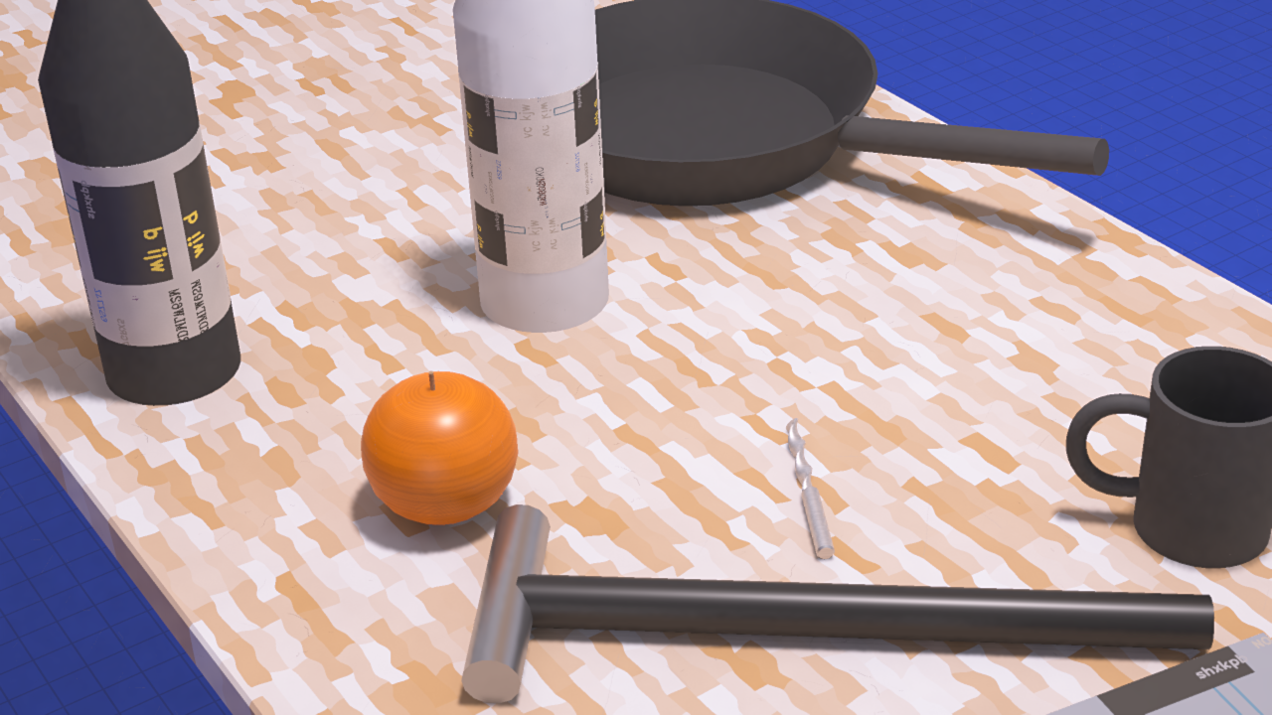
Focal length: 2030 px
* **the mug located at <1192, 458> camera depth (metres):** 0.943
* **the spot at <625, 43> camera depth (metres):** 1.416
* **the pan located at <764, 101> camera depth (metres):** 1.376
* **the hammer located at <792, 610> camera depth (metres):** 0.930
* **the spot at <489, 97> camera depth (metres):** 1.082
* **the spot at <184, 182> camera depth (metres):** 1.054
